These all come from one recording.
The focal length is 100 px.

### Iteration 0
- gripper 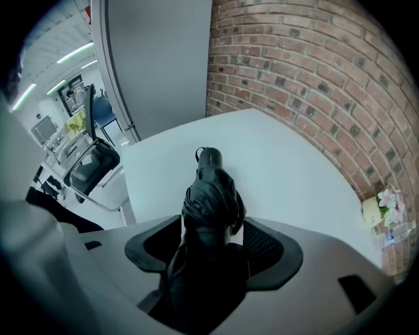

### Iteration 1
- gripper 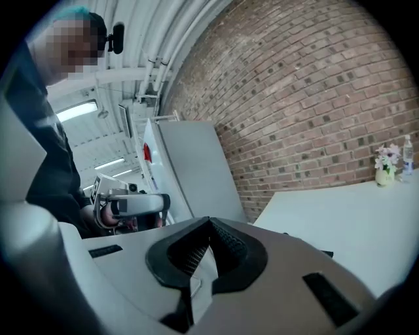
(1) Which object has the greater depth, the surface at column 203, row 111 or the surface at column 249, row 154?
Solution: Ranking the surface at column 203, row 111 and the surface at column 249, row 154 by depth, the farther comes out as the surface at column 203, row 111.
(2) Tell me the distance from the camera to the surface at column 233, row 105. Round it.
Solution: The depth at the surface at column 233, row 105 is 72 cm.
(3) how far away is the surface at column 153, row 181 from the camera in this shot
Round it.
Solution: The camera's distance to the surface at column 153, row 181 comes out to 93 cm.
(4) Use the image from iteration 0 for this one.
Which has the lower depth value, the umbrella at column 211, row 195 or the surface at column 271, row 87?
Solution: Of the two, the umbrella at column 211, row 195 and the surface at column 271, row 87, the one nearest the camera is the umbrella at column 211, row 195.
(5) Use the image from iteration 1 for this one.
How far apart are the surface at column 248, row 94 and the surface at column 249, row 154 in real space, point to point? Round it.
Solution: Measured point to point, the surface at column 248, row 94 and the surface at column 249, row 154 are 46 cm apart.
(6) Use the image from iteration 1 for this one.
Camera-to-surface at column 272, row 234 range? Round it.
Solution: The distance from the camera to the surface at column 272, row 234 is 6 cm.
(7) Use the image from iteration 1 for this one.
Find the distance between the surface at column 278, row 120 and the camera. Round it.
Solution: The camera is separated from the surface at column 278, row 120 by 52 cm.
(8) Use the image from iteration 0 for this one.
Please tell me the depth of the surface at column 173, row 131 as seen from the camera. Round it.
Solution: Relative to the camera, the surface at column 173, row 131 sits at a depth of 27 cm.
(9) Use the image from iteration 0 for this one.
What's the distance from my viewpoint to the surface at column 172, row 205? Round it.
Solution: The surface at column 172, row 205 is at a depth of 15 cm.
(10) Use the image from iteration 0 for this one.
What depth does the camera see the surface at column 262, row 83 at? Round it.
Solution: The depth of the surface at column 262, row 83 is 34 cm.
